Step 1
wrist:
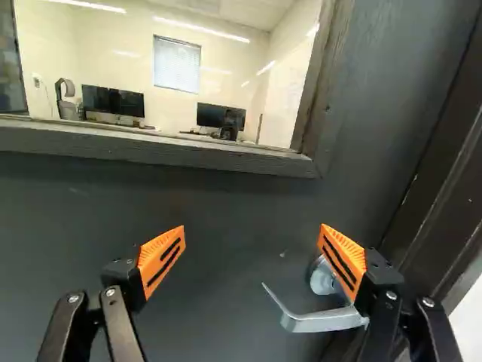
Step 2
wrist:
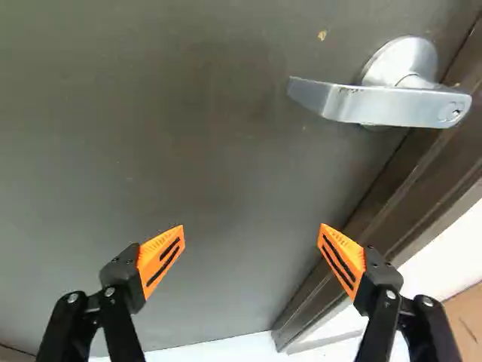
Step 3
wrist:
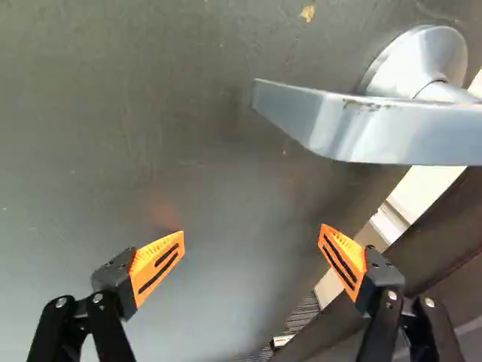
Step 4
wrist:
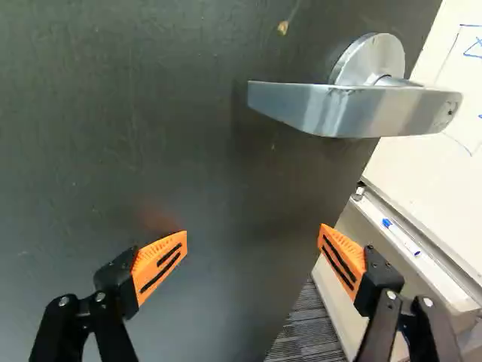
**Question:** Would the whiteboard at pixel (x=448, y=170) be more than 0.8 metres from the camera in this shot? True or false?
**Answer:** False.

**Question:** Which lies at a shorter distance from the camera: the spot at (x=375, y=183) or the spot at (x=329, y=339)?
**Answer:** The spot at (x=375, y=183).

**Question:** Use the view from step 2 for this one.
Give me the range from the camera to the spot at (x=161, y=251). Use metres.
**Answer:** 0.144 metres.

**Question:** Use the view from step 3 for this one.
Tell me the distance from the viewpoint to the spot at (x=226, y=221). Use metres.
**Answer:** 0.212 metres.

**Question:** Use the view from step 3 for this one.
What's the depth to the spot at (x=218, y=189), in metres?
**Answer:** 0.189 metres.

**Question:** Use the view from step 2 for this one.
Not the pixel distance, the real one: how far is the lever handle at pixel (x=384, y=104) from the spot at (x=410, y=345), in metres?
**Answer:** 0.149 metres.

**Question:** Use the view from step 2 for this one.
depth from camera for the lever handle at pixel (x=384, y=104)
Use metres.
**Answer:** 0.123 metres.

